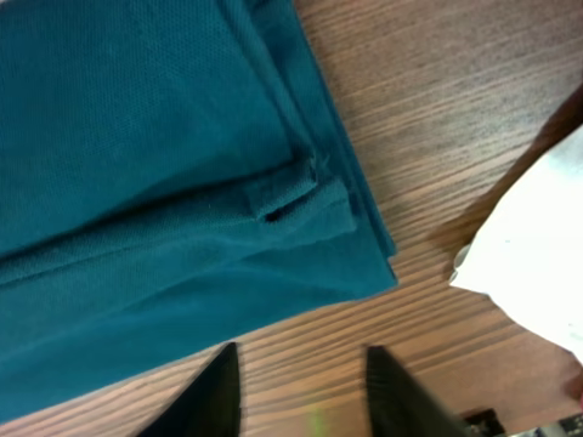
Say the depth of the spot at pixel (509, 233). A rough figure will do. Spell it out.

seven inches

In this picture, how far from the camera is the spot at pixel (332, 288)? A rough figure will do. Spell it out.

eight inches

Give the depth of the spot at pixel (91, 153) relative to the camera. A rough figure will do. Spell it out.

six inches

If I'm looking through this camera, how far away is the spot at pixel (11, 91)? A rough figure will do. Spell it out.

five inches

